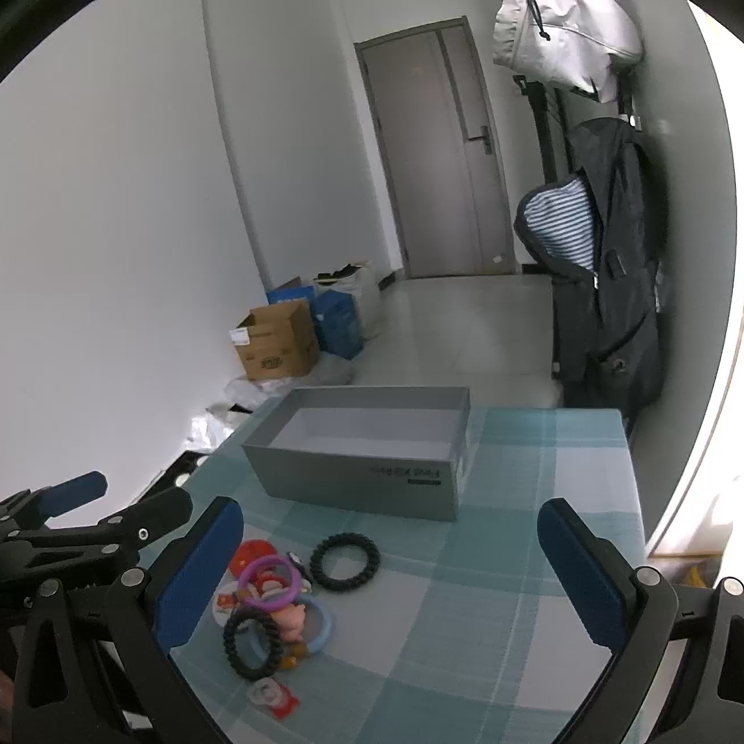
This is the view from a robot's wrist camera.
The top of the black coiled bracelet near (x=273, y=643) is 26 millimetres above the tabletop.
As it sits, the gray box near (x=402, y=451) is 62 millimetres tall.
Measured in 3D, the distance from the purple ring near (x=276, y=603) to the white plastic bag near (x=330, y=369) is 1135 millimetres.
